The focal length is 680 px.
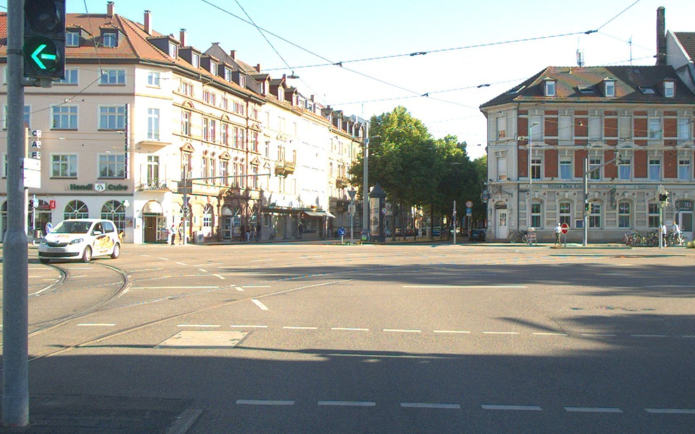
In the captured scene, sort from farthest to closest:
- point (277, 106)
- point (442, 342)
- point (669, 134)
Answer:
point (277, 106), point (669, 134), point (442, 342)

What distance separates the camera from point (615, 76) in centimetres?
5944

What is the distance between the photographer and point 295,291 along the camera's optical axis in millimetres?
13875

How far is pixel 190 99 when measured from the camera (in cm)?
6097

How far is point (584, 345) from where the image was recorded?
831 cm

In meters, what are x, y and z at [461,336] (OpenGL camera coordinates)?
(1.51, -1.50, -8.93)

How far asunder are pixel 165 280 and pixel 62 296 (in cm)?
351

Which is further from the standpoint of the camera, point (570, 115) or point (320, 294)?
point (570, 115)

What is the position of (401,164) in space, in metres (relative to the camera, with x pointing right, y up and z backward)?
(5.47, 5.03, -68.09)

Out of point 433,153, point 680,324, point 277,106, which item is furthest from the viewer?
point 277,106

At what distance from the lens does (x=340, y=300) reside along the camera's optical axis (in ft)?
41.0

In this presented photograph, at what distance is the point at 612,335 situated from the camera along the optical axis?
918 centimetres

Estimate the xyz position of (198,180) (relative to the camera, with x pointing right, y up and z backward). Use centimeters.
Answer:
(-1354, 319, -6250)

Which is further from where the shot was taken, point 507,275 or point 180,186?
point 180,186

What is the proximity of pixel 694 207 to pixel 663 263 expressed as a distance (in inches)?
1478

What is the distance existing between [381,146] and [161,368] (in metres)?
60.4

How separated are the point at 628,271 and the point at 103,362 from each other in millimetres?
16887

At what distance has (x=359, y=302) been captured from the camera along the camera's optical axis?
40.3 feet

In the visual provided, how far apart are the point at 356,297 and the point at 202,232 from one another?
2025 inches

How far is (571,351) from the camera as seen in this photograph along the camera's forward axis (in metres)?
8.02

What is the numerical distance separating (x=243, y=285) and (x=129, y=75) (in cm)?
4599

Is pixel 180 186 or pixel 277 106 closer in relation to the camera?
pixel 180 186

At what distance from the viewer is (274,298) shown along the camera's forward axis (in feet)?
41.4
